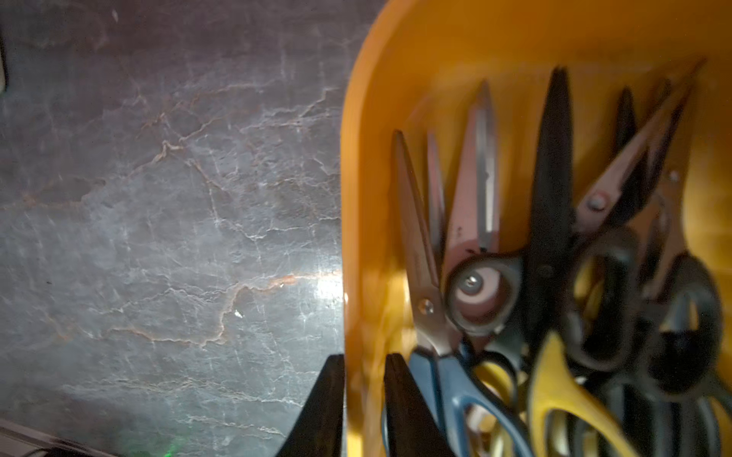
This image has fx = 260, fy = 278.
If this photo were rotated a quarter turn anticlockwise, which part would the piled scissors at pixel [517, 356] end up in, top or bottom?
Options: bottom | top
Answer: top
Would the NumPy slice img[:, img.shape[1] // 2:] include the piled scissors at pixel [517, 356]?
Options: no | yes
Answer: yes
